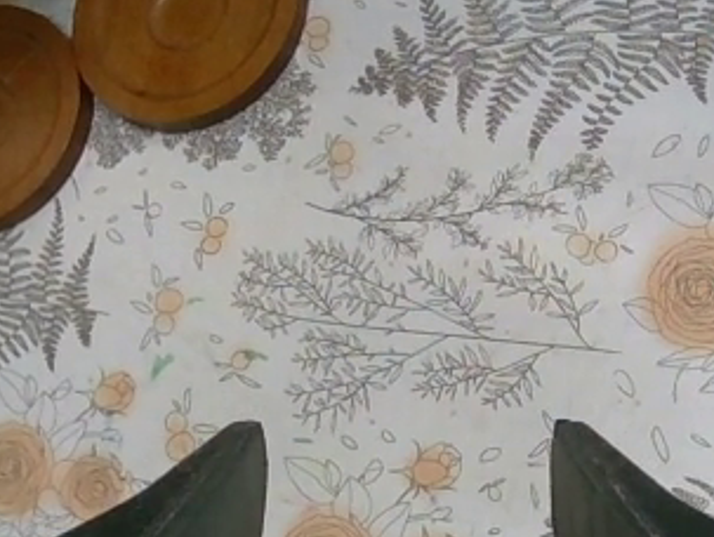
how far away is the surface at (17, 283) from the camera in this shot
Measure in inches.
16.4 inches
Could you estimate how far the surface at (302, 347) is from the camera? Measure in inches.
14.4 inches
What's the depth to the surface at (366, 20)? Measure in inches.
15.6 inches
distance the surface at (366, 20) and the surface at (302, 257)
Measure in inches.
4.2 inches
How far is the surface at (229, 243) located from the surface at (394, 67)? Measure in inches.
3.9 inches
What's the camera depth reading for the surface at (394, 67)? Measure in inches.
15.2 inches
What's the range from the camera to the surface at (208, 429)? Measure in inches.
14.6 inches
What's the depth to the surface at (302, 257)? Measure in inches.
14.8 inches
